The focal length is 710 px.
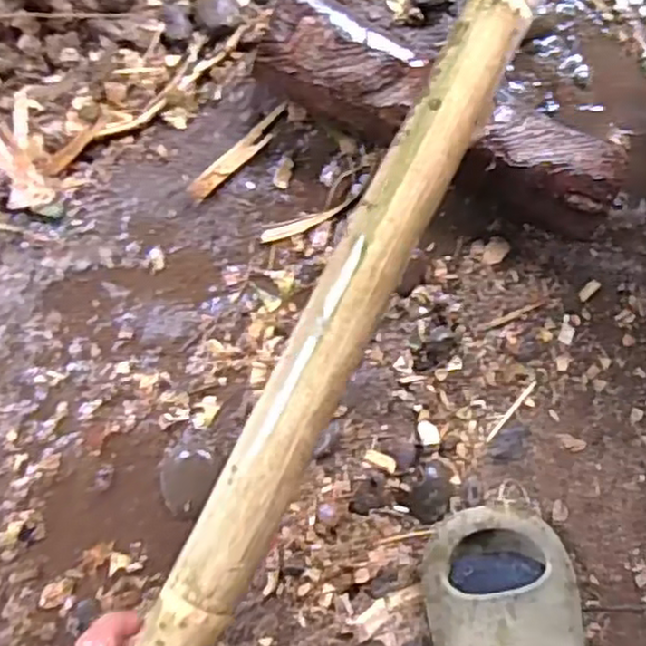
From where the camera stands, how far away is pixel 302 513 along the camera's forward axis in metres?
0.530

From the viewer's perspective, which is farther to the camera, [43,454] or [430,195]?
[43,454]

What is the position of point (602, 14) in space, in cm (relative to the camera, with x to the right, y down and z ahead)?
(22.3, -24.7, 52.2)

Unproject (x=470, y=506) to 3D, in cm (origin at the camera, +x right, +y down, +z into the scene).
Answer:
(11.2, 13.6, 52.6)

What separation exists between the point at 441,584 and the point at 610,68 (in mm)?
418

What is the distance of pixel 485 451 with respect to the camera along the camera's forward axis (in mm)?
531

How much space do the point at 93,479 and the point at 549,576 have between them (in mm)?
329

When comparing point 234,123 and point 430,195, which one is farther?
point 234,123

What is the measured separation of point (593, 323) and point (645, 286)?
0.053 m

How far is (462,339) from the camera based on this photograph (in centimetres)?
53.3

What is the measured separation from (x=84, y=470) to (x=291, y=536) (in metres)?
0.150

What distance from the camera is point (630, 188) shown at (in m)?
0.532

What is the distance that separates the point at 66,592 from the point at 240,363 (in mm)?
193

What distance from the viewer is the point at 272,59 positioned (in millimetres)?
469

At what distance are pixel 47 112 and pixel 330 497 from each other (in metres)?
0.339

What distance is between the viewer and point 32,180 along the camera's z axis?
527 millimetres

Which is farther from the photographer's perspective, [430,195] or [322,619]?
[322,619]

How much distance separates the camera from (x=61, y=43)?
52.6cm

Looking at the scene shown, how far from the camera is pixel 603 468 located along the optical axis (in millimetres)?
536

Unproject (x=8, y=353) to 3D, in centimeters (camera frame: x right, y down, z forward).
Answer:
(-21.3, 1.9, 54.0)

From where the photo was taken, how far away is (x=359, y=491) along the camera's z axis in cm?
52.8
